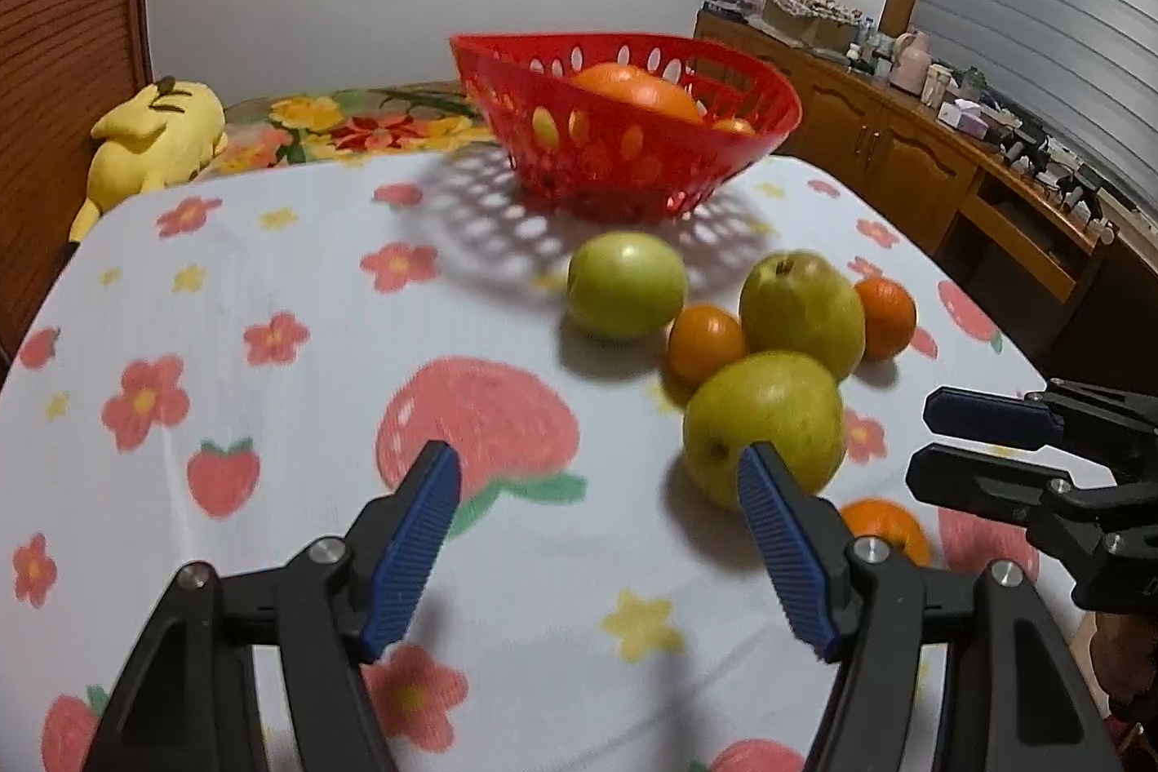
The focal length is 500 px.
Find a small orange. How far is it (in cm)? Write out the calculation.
Pixel: (708, 338)
Edge pixels: (667, 362), (736, 319)
Apparent span = √((736 - 667)² + (362 - 319)²) = 81 px
Real span ≈ 3.6 cm
Distance = focal length · real span / apparent span = 500 · 3.6 / 81 = 22.2 cm
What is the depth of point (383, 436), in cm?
17.6
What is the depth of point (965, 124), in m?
1.131
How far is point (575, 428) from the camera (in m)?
0.197
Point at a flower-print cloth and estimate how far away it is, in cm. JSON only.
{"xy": [599, 636], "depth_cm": 13.5}
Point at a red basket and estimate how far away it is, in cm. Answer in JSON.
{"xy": [613, 161], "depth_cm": 25.0}
